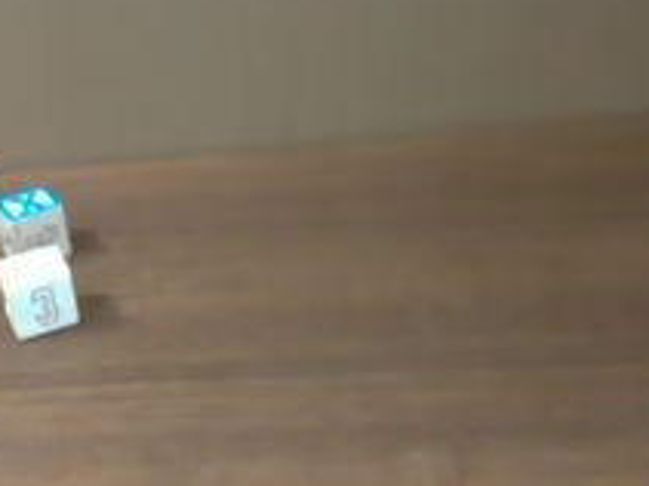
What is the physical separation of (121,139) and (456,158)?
0.207 meters

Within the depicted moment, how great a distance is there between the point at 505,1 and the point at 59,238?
29.7cm

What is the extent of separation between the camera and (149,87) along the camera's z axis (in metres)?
0.608

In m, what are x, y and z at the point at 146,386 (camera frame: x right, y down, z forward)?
(-0.077, 0.061, 0.424)

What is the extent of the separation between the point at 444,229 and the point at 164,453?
21.1 cm

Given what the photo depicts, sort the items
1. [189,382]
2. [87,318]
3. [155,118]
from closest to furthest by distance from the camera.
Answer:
[189,382]
[87,318]
[155,118]

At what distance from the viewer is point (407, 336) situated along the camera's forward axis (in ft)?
1.481

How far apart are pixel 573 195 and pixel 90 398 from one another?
0.287 meters

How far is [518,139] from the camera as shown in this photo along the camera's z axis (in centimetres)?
62.3

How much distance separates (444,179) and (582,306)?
0.459 feet

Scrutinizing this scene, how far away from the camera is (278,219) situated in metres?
0.552

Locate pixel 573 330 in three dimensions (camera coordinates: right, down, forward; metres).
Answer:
(0.105, 0.037, 0.452)

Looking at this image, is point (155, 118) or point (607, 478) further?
point (155, 118)

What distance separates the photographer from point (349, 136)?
25.05 inches

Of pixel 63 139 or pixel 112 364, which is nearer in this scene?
pixel 112 364

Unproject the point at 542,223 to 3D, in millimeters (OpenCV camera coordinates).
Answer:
(110, -11, 535)

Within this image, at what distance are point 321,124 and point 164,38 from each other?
0.112m

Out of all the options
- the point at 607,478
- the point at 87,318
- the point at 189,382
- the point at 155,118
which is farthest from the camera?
the point at 155,118

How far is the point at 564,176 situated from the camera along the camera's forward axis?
57.9 cm

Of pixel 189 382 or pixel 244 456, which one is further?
pixel 189 382

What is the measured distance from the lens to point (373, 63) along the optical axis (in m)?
0.614

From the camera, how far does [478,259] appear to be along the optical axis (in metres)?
0.507

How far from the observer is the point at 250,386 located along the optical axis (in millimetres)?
423
